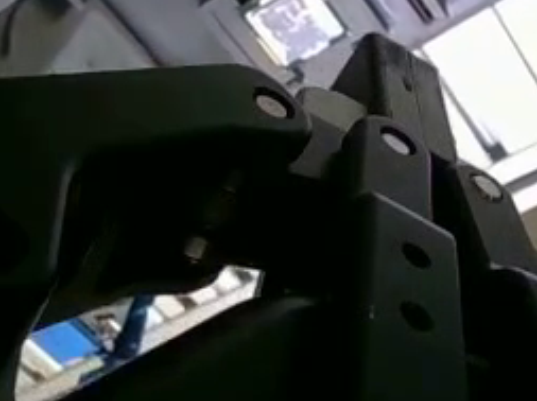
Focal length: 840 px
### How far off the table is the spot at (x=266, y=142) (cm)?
About 25.5 cm.

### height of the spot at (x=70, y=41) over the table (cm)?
About 4.5 cm.

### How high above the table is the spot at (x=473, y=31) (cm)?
About 0.0 cm.

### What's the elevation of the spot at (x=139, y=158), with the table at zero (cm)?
About 26.6 cm.

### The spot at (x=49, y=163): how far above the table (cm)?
About 27.5 cm.

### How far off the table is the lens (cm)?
About 34.5 cm.

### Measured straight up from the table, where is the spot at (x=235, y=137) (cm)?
About 25.8 cm.

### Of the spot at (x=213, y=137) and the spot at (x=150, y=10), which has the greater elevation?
The spot at (x=213, y=137).

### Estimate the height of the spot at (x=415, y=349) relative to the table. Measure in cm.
About 29.1 cm.

